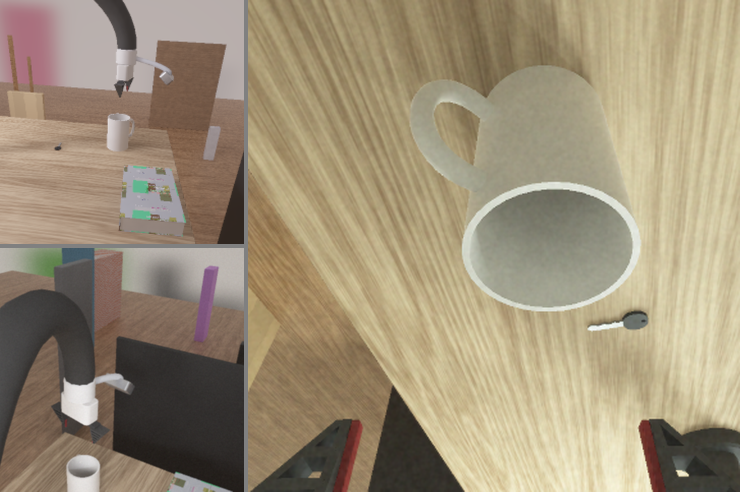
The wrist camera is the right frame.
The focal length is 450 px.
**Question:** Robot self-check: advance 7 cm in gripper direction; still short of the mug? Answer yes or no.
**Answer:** yes

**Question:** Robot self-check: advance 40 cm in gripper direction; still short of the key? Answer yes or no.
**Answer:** no

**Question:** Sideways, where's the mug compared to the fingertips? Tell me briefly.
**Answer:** Approximately 1.0 cm to the right.

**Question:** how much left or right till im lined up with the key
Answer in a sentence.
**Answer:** My estimate is 9.9 cm to the right.

